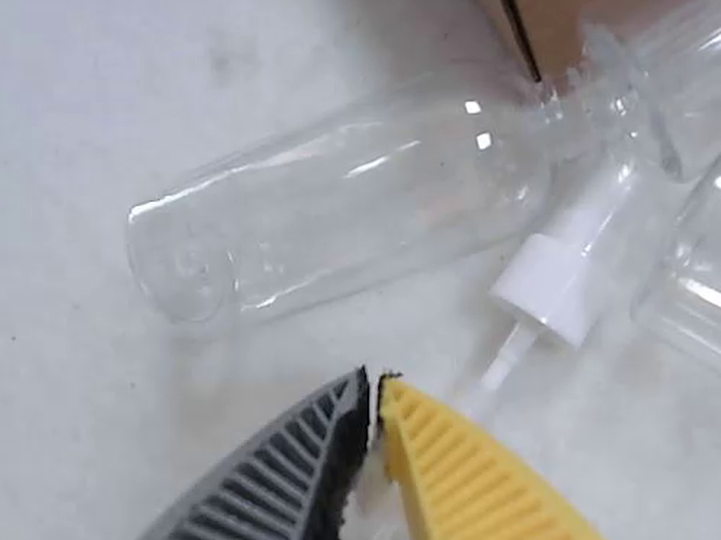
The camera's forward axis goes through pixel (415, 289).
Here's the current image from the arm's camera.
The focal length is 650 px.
Measured from the camera, what are the coordinates of the bottle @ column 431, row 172 along x right, y down, z forward? Please use millimetres. (4, -30, 162)
